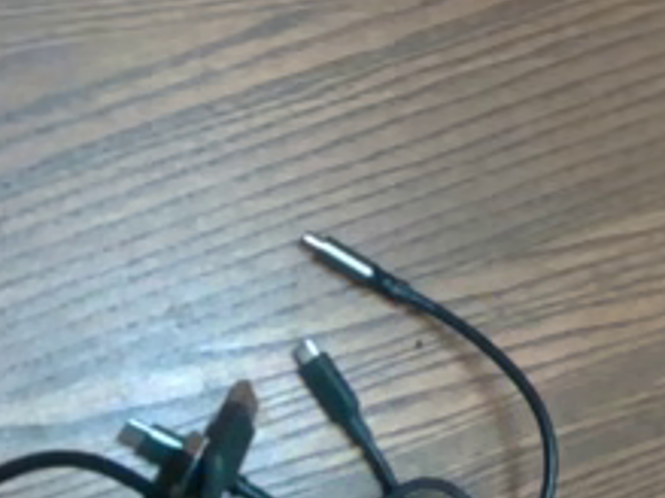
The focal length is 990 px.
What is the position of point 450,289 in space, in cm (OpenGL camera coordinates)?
(4.6, -1.6, -37.8)

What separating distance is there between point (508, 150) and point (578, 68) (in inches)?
2.28

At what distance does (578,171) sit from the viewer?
0.411 metres

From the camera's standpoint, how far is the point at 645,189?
417mm

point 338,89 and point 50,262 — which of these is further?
point 338,89

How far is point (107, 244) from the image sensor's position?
351 mm

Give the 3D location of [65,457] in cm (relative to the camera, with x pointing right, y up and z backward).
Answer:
(-8.1, -6.5, -32.6)

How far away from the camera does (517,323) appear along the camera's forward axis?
1.250ft

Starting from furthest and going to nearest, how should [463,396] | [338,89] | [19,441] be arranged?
[338,89] → [463,396] → [19,441]

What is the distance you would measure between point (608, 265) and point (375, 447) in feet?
0.422

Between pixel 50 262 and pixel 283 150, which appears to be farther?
pixel 283 150

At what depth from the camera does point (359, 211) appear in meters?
0.379

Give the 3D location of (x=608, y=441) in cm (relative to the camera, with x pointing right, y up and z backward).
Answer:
(10.8, -7.5, -37.4)

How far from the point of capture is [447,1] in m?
0.421

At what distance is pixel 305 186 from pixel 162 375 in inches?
3.43

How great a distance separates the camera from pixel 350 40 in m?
0.402

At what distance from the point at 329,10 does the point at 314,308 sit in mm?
125

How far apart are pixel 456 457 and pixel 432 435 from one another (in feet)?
0.039

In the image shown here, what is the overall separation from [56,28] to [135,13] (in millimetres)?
28

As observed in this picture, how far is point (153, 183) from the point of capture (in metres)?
0.362

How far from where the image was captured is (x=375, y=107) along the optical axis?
39.5 centimetres

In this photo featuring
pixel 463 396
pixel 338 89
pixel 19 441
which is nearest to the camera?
pixel 19 441

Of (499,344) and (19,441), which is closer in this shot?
(19,441)
